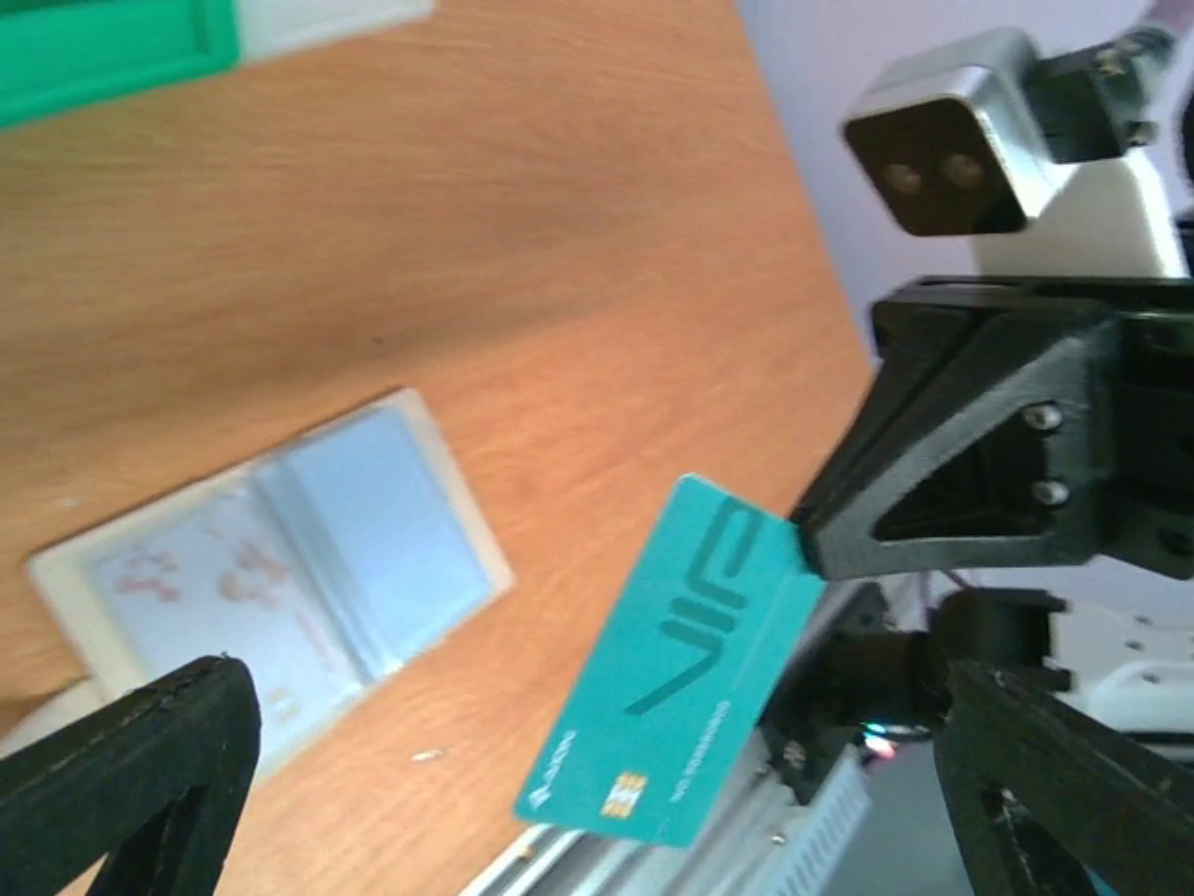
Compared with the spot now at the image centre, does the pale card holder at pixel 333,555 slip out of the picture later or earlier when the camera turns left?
later

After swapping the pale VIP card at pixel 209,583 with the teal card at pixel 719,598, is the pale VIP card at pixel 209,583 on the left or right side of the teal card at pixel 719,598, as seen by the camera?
right

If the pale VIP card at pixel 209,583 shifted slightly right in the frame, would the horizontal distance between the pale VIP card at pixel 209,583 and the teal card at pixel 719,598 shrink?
yes

